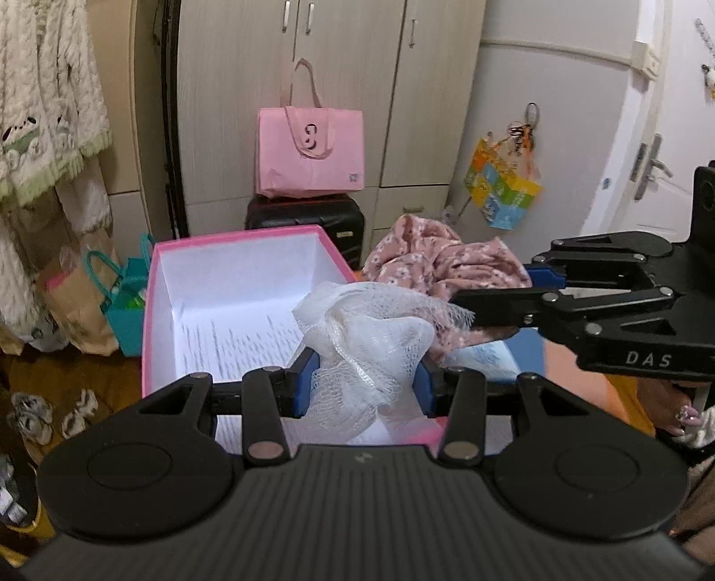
Measured from the camera, the spot at 433,392 is 106 millimeters away.
In the real scene, the spot at 431,147 and the spot at 548,311 are separated by 1221 millimeters, point to point.
The camera is separated from the spot at 372,313 by 145 millimeters.
